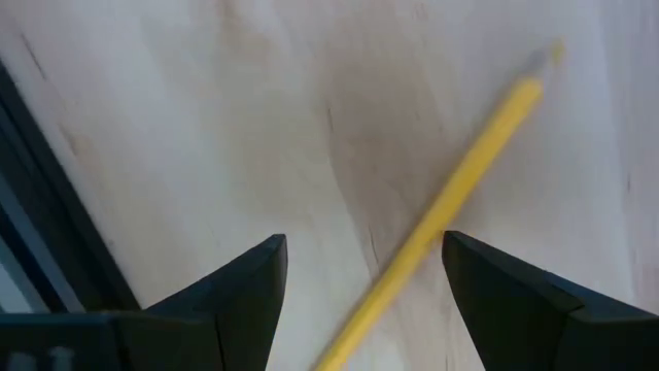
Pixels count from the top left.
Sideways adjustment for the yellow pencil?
That's 1.8 inches to the right.
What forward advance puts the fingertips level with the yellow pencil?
0.3 inches along the approach axis.
